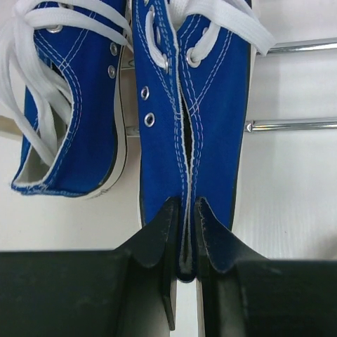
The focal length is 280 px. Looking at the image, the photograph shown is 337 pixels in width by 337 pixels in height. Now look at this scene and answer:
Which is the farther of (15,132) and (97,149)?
(15,132)

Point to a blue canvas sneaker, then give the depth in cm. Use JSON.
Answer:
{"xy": [194, 104], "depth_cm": 14.5}

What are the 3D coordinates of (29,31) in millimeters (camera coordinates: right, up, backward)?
(-83, 81, -167)

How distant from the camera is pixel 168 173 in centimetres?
14.4

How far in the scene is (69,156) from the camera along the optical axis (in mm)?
173

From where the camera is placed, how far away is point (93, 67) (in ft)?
0.609

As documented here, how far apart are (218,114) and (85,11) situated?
11.8cm

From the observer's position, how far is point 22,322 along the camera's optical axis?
1.20 inches

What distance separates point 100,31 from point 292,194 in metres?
0.182

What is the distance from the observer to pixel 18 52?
16.6 cm

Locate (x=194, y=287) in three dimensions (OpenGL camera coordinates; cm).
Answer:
(2.1, -9.5, -21.9)

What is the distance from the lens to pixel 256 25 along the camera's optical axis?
154mm

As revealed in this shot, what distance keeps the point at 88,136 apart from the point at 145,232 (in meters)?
0.107

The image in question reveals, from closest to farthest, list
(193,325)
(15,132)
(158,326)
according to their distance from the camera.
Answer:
(158,326) < (193,325) < (15,132)

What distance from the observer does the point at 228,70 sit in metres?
0.156

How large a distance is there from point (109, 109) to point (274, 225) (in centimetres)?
15.2

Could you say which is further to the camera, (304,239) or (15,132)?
(15,132)

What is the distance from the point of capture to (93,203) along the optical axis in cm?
25.0
